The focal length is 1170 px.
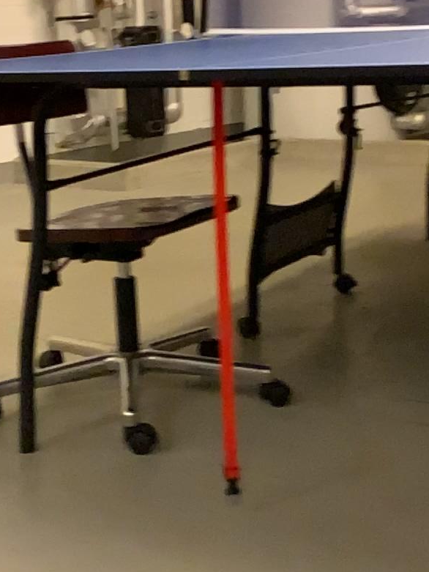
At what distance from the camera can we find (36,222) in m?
2.45

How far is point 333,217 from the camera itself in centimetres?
319

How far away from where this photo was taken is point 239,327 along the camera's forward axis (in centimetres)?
300

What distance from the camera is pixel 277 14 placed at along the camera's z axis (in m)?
3.21

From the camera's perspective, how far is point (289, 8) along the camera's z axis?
10.6 feet

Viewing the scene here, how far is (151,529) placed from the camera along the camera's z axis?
1943 millimetres

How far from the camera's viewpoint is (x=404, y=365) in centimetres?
275

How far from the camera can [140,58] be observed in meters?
1.73

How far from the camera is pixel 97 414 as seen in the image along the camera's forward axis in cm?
248

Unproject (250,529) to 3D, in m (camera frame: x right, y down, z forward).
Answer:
(0.06, 0.40, 1.93)
